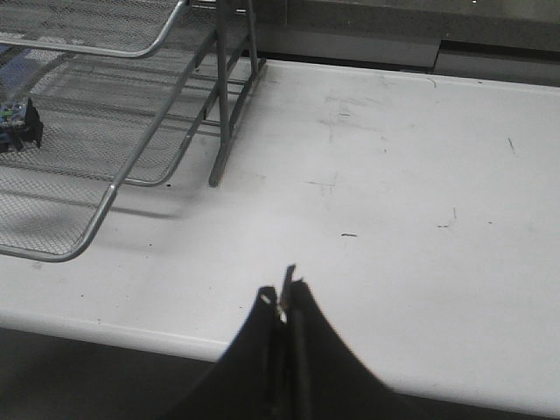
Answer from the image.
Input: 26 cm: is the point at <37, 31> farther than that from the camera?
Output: yes
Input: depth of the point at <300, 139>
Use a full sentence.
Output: Along the camera's viewing axis, the point at <300, 139> is 53.7 cm out.
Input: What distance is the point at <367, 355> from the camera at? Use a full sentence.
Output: The distance from the camera to the point at <367, 355> is 33.9 cm.
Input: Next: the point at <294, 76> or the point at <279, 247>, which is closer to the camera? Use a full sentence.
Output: Checking the point at <294, 76> against the point at <279, 247>, the one with less depth is the point at <279, 247>.
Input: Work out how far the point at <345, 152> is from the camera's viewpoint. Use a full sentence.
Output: Relative to the camera, the point at <345, 152> sits at a depth of 52.1 cm.
